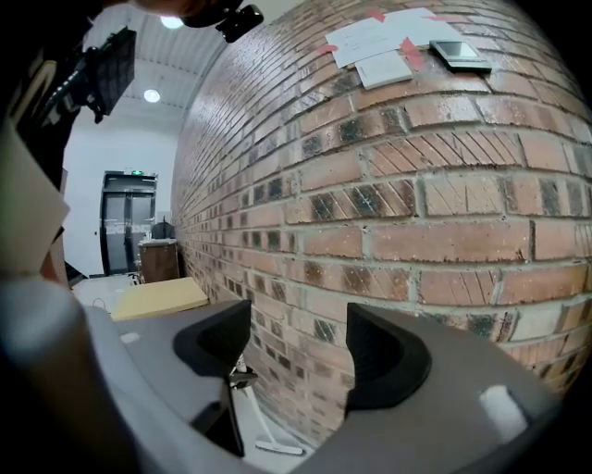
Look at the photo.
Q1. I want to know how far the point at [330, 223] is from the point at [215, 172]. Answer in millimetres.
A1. 614

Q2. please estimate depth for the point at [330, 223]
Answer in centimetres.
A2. 22.5

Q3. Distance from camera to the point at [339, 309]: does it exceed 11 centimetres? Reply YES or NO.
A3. YES.

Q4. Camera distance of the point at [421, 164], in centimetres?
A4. 13.4

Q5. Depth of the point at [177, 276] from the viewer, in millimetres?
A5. 1243

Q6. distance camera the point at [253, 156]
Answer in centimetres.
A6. 35.6

